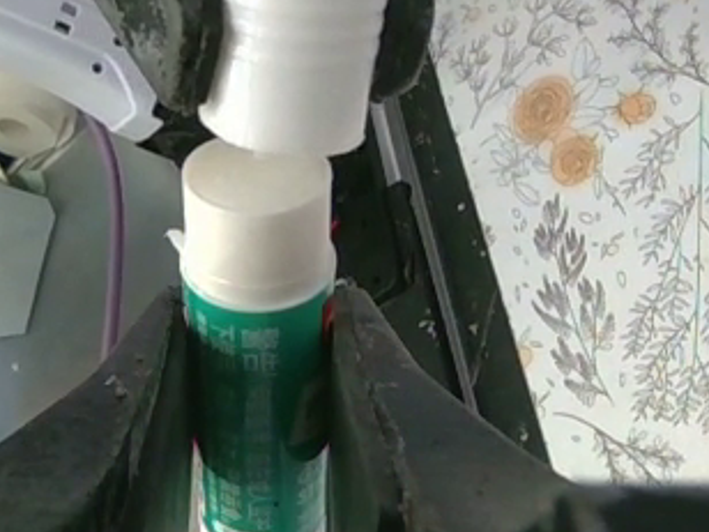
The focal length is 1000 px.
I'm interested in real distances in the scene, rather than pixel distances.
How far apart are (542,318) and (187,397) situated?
15.10 inches

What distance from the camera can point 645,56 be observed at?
50.7 centimetres

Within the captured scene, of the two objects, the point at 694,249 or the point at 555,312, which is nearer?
the point at 694,249

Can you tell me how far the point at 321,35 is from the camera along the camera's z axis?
103 millimetres

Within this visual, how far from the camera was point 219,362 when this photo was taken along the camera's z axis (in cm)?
12.5

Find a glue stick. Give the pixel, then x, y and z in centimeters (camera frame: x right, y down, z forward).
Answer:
(258,399), at (-1.2, 1.7, 12.7)

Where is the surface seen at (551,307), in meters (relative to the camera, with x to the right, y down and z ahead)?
(0.094, 0.019, 0.496)

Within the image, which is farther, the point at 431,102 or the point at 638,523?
the point at 431,102

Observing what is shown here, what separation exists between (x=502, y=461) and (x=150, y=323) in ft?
0.172

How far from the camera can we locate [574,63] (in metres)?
0.537

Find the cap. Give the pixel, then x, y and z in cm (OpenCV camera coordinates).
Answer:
(298, 40), at (-0.6, -2.4, 10.3)

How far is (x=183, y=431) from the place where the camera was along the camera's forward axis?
5.00 inches

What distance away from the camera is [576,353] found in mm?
478

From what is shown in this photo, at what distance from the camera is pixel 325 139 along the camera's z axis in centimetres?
11.1

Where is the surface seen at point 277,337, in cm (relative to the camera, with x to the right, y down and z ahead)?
(-1.0, 0.8, 12.1)

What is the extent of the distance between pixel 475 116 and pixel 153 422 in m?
0.497

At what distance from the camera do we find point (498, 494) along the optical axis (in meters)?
0.075

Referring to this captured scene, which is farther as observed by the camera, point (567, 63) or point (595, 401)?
point (567, 63)

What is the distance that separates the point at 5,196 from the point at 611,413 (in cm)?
68.5
